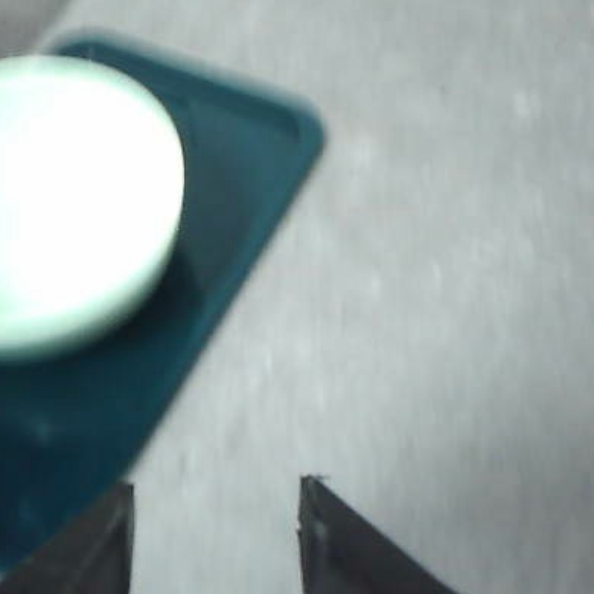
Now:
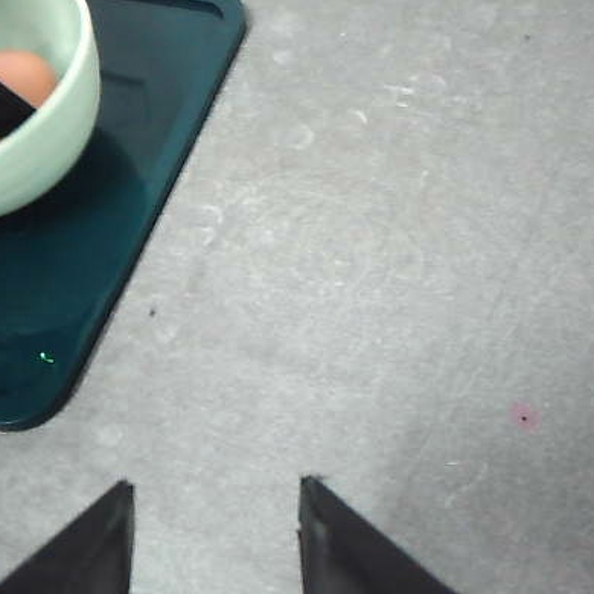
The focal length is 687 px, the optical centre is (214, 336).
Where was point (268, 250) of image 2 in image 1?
[316, 409]
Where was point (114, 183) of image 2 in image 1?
[159, 302]
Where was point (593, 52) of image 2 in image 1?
out of view
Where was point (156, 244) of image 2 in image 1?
[195, 380]
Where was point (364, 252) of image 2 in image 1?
[421, 430]
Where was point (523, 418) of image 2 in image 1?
out of view
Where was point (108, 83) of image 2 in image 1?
hidden
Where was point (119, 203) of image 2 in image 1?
[161, 326]
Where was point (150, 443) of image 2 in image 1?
out of view
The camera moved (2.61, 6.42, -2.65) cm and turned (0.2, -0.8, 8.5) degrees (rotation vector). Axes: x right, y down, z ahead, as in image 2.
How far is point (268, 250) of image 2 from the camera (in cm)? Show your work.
In image 1: (316, 409)
Lens distortion: small
Corrected for the turn = (316, 409) rotated by (-0.2, 0.8, -8.5) degrees = (336, 395)
Shift in y = 395 - 250 = 145 px
Pixels from centre = 395 - 336 = 59 px
Depth = (focal length × move down - pixels from centre × move ahead) / shift = (687 × 6.42 - 59 × (-2.65)) / 145 = (4410.54 - (-156.35)) / 145 = 4566.89 / 145 = 31.5 cm
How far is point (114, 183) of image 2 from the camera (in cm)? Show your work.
In image 1: (159, 302)
Lens distortion: small
Corrected for the turn = (159, 302) rotated by (-0.2, 0.8, -8.5) degrees = (164, 312)
Shift in y = 312 - 183 = 129 px
Pixels from centre = 312 - 336 = -24 px
Depth = (focal length × move down - pixels from centre × move ahead) / shift = (687 × 6.42 - (-24) × (-2.65)) / 129 = (4410.54 - 63.6) / 129 = 4346.94 / 129 = 33.7 cm
